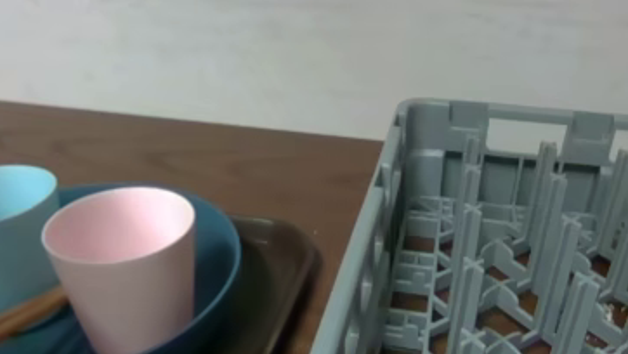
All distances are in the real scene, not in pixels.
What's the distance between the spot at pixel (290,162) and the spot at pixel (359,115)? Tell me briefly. 3.9 in or so.
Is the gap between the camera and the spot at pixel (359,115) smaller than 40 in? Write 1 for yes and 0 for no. 1
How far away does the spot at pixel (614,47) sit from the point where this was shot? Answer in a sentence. It's about 20.7 in away.
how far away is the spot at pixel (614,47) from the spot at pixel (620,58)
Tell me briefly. 0.4 in or so.
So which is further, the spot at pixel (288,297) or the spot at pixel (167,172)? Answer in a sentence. The spot at pixel (167,172) is farther.
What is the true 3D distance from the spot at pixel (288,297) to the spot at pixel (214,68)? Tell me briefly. Roughly 13.8 in.
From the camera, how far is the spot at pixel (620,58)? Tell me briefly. Close to 20.7 in.
